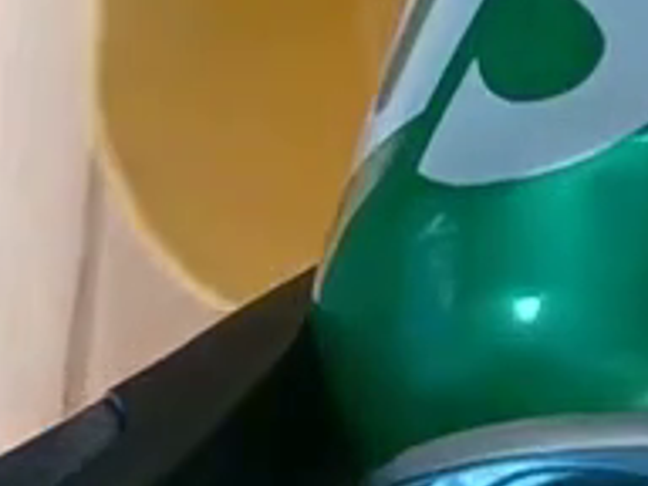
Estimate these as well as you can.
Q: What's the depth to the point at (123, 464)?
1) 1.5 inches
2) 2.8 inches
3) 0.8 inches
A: 2
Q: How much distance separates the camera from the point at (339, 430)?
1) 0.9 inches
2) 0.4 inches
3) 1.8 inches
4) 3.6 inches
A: 4
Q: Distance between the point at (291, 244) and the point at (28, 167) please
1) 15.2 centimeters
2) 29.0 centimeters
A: 1
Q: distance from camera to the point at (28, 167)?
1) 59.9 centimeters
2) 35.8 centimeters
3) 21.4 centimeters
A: 2
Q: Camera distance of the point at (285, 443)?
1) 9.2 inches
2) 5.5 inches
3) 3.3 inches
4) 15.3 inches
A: 3
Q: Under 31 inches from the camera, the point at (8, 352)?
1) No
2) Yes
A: 2
